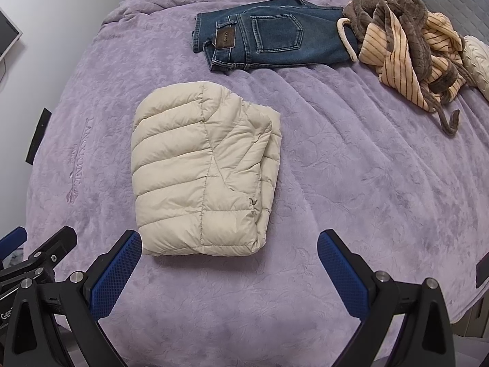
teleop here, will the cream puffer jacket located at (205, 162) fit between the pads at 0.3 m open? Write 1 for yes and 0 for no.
1
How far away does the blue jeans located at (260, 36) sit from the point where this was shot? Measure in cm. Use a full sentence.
In this image, the depth of the blue jeans located at (260, 36) is roughly 38.1 cm.
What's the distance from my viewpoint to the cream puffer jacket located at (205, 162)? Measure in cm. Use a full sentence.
From the viewpoint of this photo, the cream puffer jacket located at (205, 162) is 28.3 cm away.
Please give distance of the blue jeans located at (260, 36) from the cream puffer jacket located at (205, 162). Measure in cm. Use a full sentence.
distance from the blue jeans located at (260, 36) to the cream puffer jacket located at (205, 162) is roughly 31.3 cm
